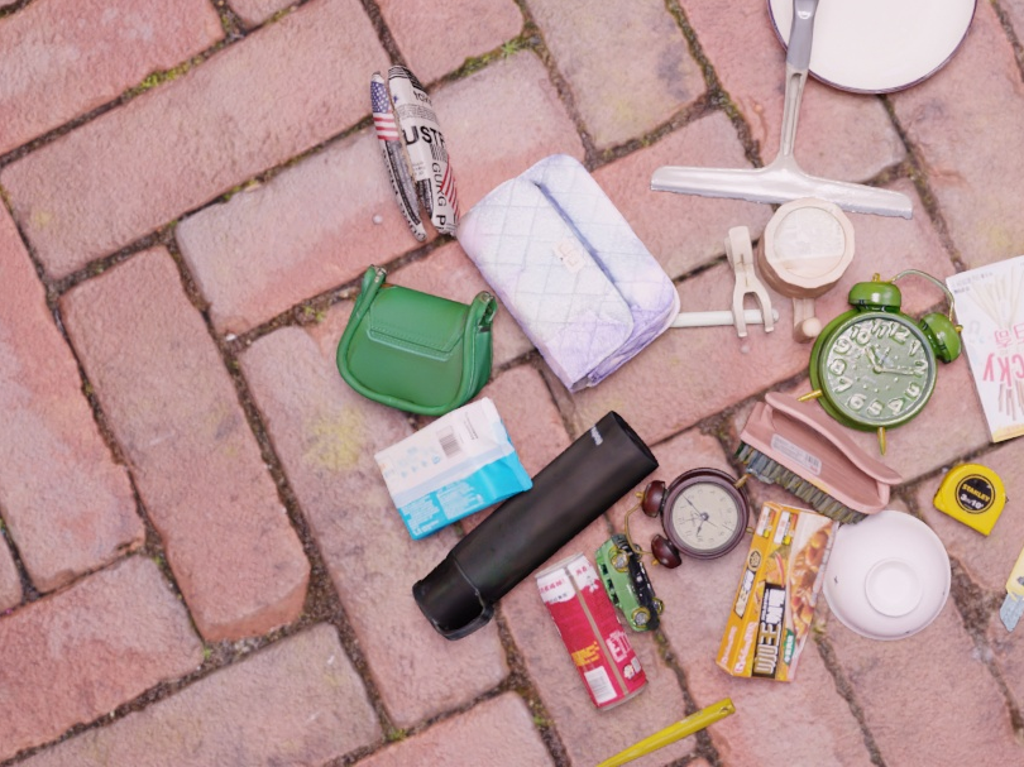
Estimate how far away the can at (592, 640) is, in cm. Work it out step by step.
Opposite edges: (559, 561), (627, 700)
Real span parallel to the image plane ≈ 13.9 cm
Span in pixels = √((627 - 559)² + (700 - 561)²) = 155 px
Focal length ≈ 1160 px
Distance = focal length × real span / span in pixels = 1160 × 13.9 / 155 = 104.0 cm
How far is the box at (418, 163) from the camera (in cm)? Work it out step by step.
Opposite edges: (394, 65), (444, 235)
Real span parallel to the image plane ≈ 16.4 cm
Span in pixels = √((444 - 394)² + (235 - 65)²) = 177 px
Distance = focal length × real span / span in pixels = 1160 × 16.4 / 177 = 107.5 cm
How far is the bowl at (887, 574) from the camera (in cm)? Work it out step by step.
Opposite edges: (887, 509), (887, 640)
Real span parallel to the image plane ≈ 11.6 cm
Span in pixels = 640 - 509 = 131 px
Distance = focal length × real span / span in pixels = 1160 × 11.6 / 131 = 102.7 cm
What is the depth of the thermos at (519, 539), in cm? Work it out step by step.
Opposite edges: (429, 622), (636, 434)
Real span parallel to the image plane ≈ 25.1 cm
Span in pixels = √((636 - 429)² + (622 - 434)²) = 280 px
Distance = focal length × real span / span in pixels = 1160 × 25.1 / 280 = 104.0 cm
